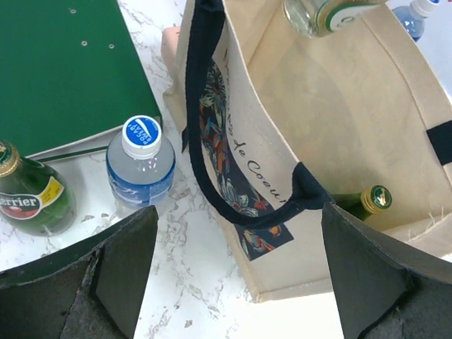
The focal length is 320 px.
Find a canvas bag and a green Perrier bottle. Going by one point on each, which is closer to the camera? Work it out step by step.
Canvas bag: at (349, 107), depth ≈ 38.9 cm
Green Perrier bottle: at (364, 204), depth ≈ 32.4 cm
Compare the depths: 32.4 < 38.9
Closer to the camera: green Perrier bottle
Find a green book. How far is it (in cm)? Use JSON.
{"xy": [59, 80], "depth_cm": 40.2}
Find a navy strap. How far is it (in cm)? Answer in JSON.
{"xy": [309, 196], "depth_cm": 22.0}
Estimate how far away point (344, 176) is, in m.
0.406
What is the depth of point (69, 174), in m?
0.422
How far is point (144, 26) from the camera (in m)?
0.540
